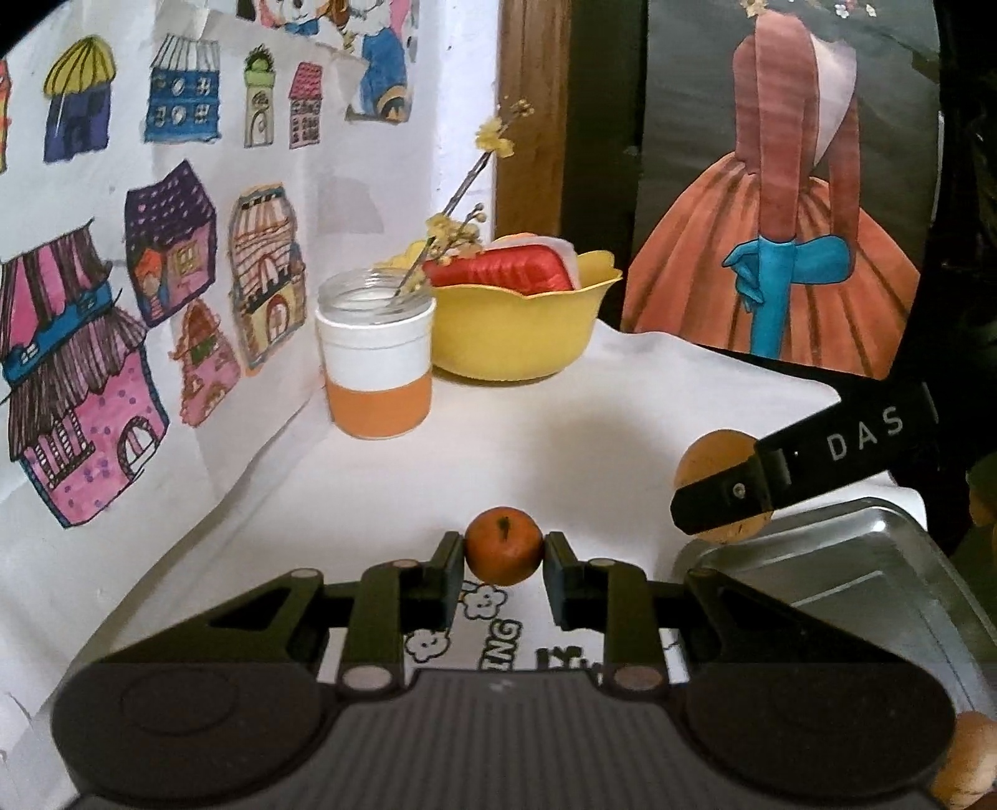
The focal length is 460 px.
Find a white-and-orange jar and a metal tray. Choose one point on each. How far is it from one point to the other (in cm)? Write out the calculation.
White-and-orange jar: at (377, 368), depth ≈ 28.9 cm
Metal tray: at (873, 561), depth ≈ 21.5 cm
Difference in the image plane ≈ 34.0 cm
Depth difference = 28.9 − 21.5 = 7.4 cm
Straight-line distance = √(difference in the image plane² + depth difference²) = √(34.0² + 7.4²) = 34.8 cm
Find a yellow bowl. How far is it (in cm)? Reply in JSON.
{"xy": [516, 329], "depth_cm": 33.9}
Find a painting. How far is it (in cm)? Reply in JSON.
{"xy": [778, 237], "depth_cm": 61.0}
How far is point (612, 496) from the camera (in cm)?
28.6
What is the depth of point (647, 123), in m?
0.558
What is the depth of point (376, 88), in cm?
29.2
